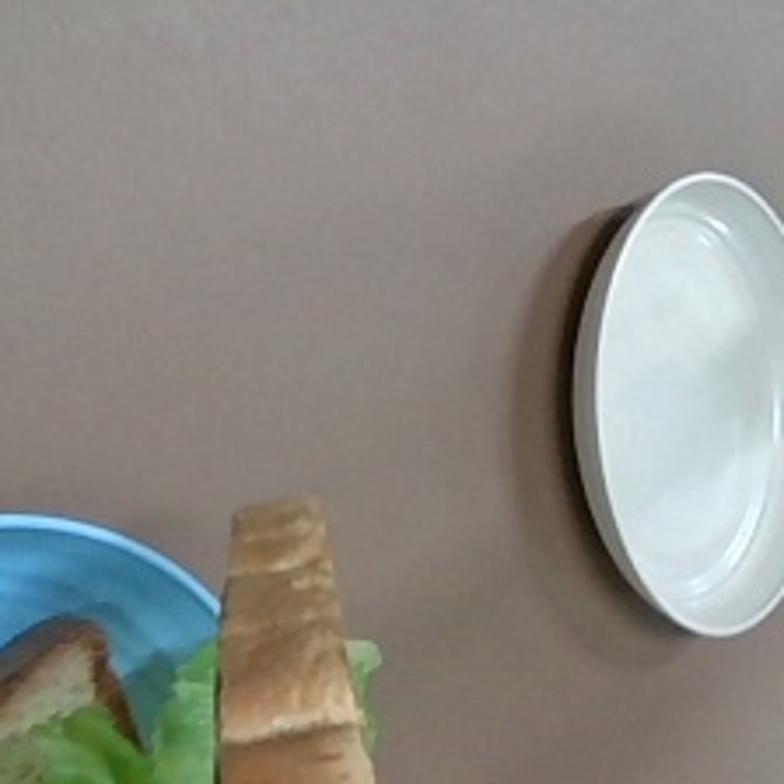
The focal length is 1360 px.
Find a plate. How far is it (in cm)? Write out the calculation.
Location: (705, 404)
Edge pixels: (701, 173), (701, 631)
Apparent size = 631 − 173 = 458 px
Physical size ≈ 20.0 cm
Depth = focal length × physical size / apparent size = 1360 × 20.0 / 458 = 59.4 cm
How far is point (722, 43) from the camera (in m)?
0.646
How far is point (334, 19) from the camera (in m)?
0.453
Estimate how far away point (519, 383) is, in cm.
52.9
